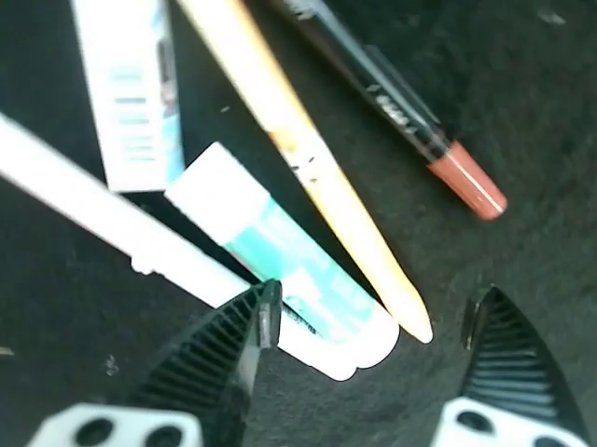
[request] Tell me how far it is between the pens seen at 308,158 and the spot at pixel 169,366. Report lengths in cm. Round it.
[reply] Approx. 6cm
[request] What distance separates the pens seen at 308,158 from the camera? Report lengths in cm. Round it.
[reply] Approx. 11cm
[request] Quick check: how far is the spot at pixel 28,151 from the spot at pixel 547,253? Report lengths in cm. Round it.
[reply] Approx. 16cm
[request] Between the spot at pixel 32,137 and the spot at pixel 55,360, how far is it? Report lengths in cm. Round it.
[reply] Approx. 8cm
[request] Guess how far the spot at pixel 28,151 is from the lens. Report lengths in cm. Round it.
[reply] Approx. 11cm
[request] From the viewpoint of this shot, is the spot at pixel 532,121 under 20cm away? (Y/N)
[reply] Y
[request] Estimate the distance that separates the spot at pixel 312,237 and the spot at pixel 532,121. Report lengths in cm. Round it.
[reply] Approx. 7cm
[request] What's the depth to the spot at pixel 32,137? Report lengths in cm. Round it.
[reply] Approx. 12cm
